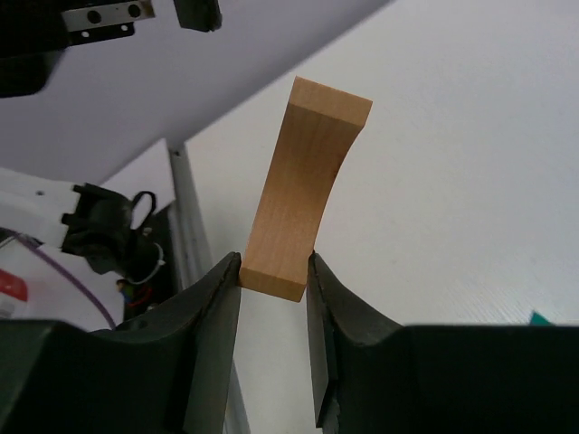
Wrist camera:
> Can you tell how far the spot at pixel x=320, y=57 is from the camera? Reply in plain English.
Maybe 0.645 m.
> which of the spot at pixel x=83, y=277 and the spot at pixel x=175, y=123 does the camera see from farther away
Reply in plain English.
The spot at pixel x=175, y=123 is deeper.
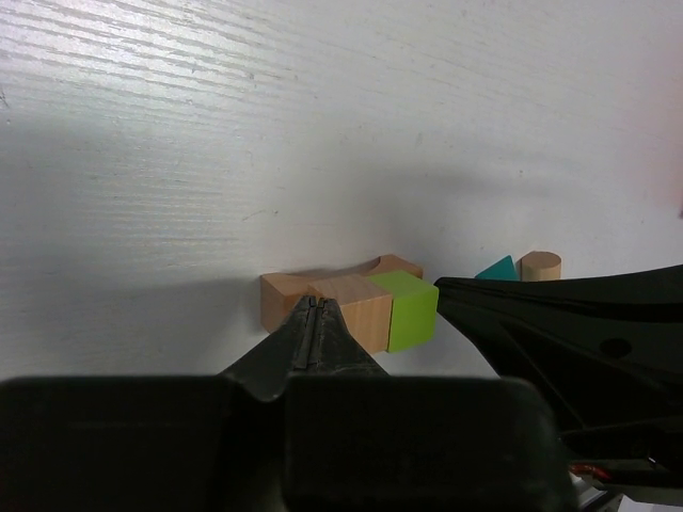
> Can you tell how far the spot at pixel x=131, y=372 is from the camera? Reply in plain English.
Maybe 0.167 m.
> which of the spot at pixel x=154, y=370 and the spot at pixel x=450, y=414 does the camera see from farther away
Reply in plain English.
The spot at pixel x=154, y=370 is deeper.
